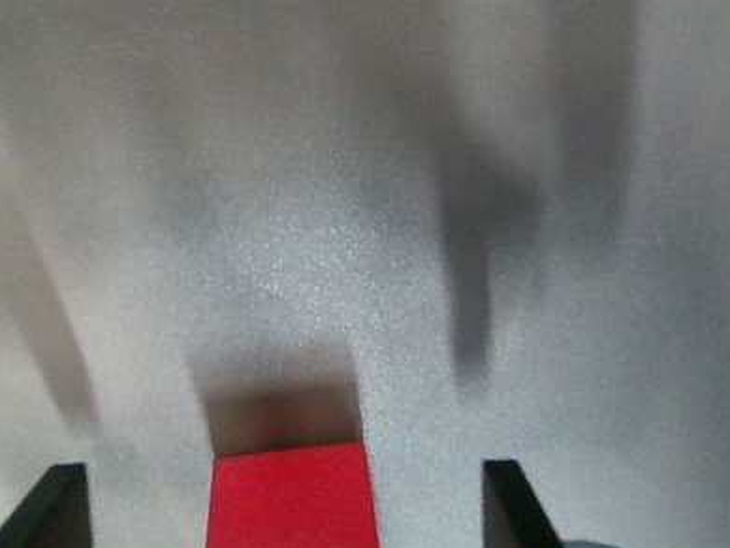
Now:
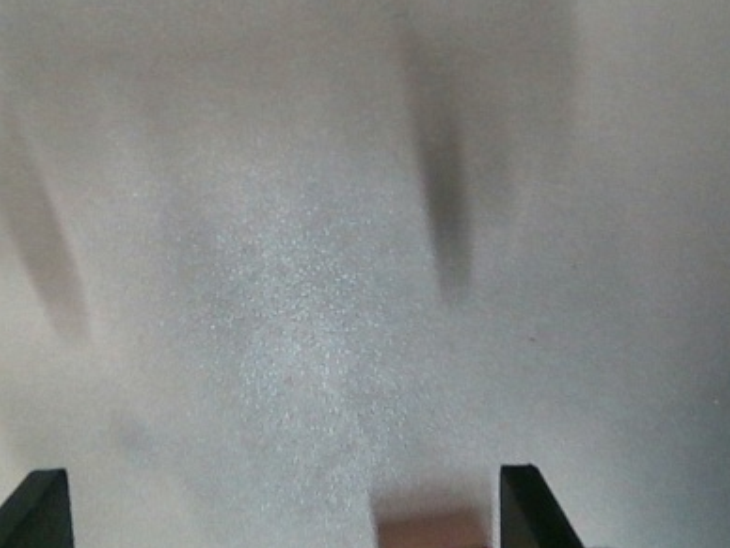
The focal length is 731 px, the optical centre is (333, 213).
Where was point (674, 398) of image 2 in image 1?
[603, 235]
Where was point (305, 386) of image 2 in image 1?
[76, 201]
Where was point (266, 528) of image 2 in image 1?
[57, 402]
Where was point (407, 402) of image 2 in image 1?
[224, 228]
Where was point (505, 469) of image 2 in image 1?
on the gripper
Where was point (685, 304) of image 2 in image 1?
[615, 91]
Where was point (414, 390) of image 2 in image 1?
[232, 211]
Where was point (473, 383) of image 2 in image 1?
[314, 203]
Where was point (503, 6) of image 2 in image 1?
out of view
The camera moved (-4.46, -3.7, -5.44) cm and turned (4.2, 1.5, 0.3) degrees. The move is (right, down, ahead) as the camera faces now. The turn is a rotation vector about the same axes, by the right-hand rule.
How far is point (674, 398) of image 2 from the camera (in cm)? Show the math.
Same point in image 1: (603, 235)
Lens distortion: small
Corrected for the turn = (603, 235) rotated by (-4.2, -1.5, -0.3) degrees = (583, 287)
Disparity in y = 287 - 398 = -111 px
Pixels from centre = 287 - 213 = 74 px
Depth = (focal length · move down - pixels from centre · move ahead) / disparity = (731 · (-3.7) - 74 · (-5.44)) / (-111) = (-2704.7 - (-402.56)) / (-111) = -2302.14 / (-111) = 20.7 cm
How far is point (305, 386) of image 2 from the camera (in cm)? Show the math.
Same point in image 1: (76, 201)
Lens distortion: small
Corrected for the turn = (76, 201) rotated by (-4.2, -1.5, -0.3) degrees = (54, 256)
Disparity in x = 54 - 305 = -251 px
Pixels from centre = 54 - 333 = -279 px
Depth = (focal length · move right - pixels from centre · move ahead) / disparity = (731 · (-4.46) - (-279) · (-5.44)) / (-251) = (-3260.26 - 1517.76) / (-251) = -4778.02 / (-251) = 19.0 cm
